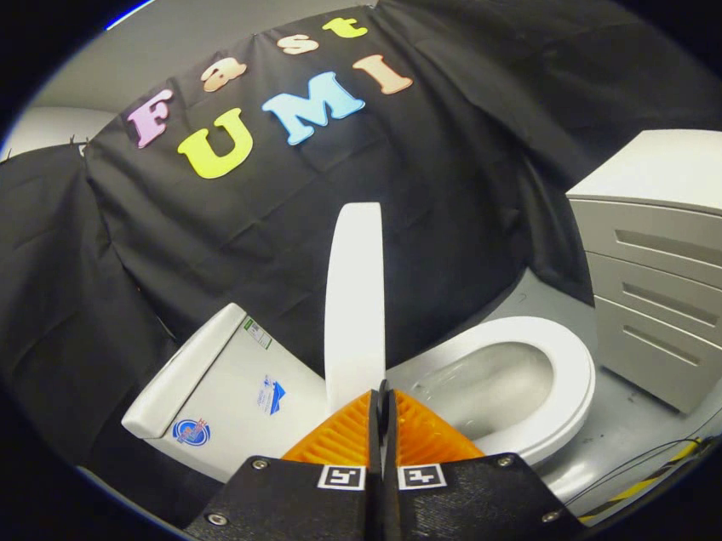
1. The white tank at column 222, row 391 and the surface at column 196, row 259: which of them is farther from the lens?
surface at column 196, row 259
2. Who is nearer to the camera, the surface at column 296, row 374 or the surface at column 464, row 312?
surface at column 296, row 374
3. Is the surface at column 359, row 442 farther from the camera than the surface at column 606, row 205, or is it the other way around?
surface at column 606, row 205
